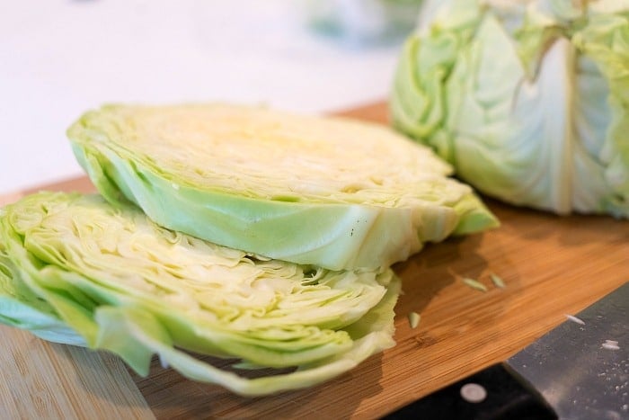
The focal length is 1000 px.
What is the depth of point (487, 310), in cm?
39.8
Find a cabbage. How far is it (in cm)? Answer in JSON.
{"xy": [277, 180], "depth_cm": 38.8}
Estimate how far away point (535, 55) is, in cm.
44.4
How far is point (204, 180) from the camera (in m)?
0.38
